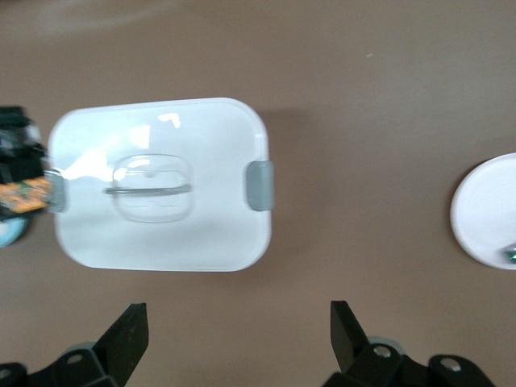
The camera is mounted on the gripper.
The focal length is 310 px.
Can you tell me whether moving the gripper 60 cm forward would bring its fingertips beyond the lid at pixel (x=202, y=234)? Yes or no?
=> Yes.
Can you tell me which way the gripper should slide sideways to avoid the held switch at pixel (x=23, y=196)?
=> Right.
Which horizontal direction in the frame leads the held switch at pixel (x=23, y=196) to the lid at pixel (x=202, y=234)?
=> Right.
